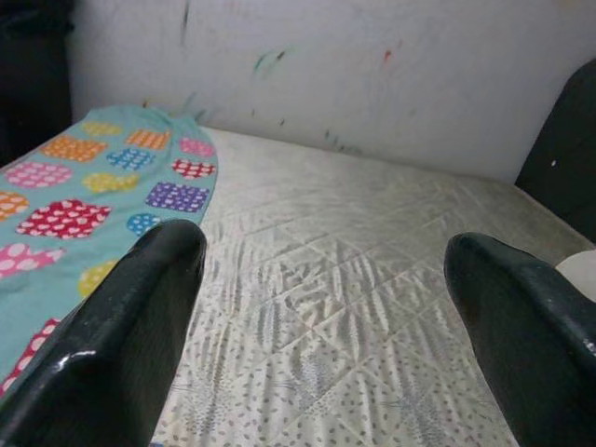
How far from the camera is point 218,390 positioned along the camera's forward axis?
0.47 metres

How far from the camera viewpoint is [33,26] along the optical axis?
95.3 centimetres

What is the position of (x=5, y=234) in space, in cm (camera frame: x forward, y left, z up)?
(63.6, 50.4, -2.0)

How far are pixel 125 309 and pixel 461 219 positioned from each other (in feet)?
3.80

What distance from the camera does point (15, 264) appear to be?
22.88 inches

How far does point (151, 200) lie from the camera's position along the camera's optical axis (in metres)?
0.83

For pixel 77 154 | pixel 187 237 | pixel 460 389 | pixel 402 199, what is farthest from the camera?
pixel 402 199

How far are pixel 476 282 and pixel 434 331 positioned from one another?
2.025 feet

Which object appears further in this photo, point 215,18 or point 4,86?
point 215,18

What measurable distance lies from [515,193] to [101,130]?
1.44m

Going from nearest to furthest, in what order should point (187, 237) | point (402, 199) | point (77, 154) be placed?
point (187, 237), point (77, 154), point (402, 199)

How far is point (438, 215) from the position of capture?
1.10 meters

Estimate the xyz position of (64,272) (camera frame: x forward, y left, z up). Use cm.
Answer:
(58.2, 36.9, -7.8)

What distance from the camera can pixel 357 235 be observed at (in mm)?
892

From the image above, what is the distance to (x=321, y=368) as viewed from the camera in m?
0.53

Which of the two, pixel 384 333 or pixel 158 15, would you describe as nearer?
pixel 384 333

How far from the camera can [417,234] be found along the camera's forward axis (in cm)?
96.0

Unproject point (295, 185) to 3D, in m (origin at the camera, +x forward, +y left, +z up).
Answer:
(1.060, 0.018, 0.102)

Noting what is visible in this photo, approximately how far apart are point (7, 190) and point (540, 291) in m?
0.92

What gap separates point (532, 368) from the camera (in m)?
0.07

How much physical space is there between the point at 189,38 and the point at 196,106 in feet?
0.72

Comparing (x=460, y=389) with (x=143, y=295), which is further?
(x=460, y=389)

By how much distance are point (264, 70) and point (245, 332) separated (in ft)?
3.32
